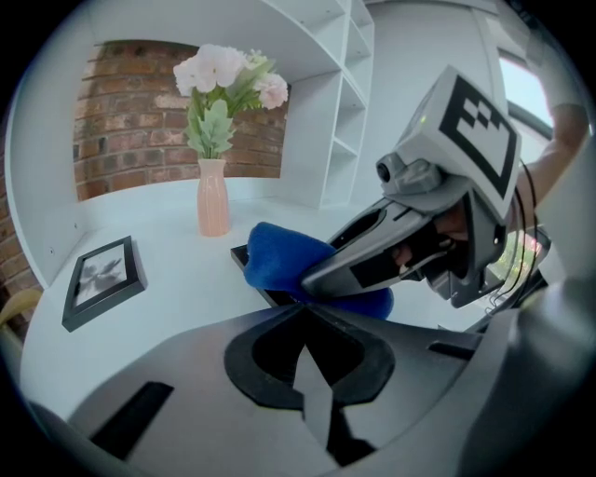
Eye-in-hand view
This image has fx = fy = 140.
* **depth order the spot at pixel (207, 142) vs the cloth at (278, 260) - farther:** the spot at pixel (207, 142)
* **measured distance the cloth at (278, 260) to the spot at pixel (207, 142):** 0.188 meters
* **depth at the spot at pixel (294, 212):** 0.414 meters
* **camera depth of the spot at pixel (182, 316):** 0.093 meters
